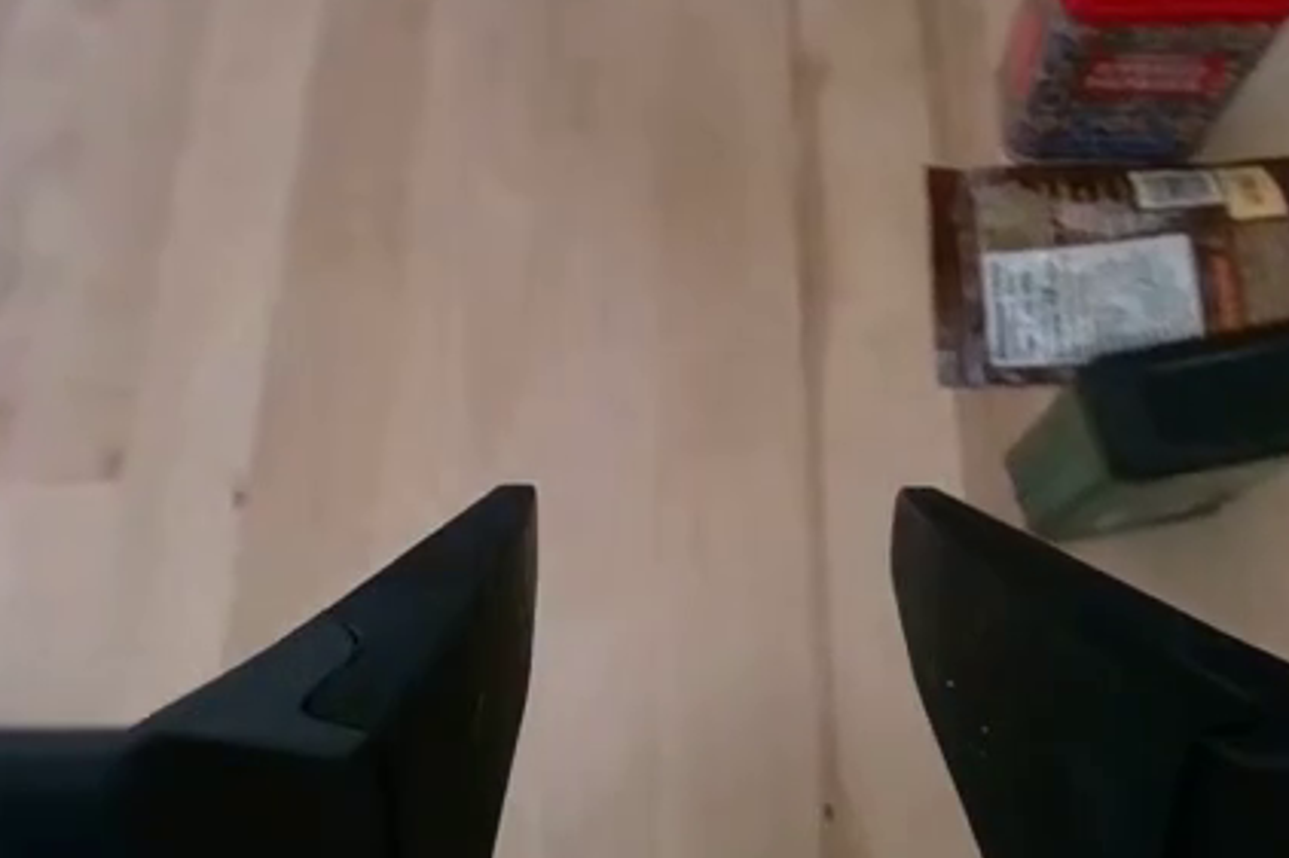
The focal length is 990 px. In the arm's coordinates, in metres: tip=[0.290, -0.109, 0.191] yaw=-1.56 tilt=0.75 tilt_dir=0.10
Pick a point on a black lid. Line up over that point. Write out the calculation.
Black lid: at (1229, 398)
Where the gripper would land: (715, 694)
Gap right in the picture ~ 0.118 m
Gap up in the picture ~ 0.056 m
Picture right, in the arm's axes = (cos(yaw), sin(yaw)) = (cos(-1.56), sin(-1.56)) = (0.011, -1.000)
Picture up, in the arm's axes = (-sin(yaw), cos(yaw)) = (1.000, 0.011)
Move = gap right * picture right + gap up * picture up = 0.118 * (0.011, -1.000) + 0.056 * (1.000, 0.011) = (0.057, -0.117) m
Target = tip + move = (0.290, -0.109) + (0.057, -0.117) = (0.347, -0.226) m
Distance to move = sqrt(0.057**2 + (-0.117)**2) = 0.130 m
Lined up already (within 0.02 m)? 0.130 >= 0.02, so no
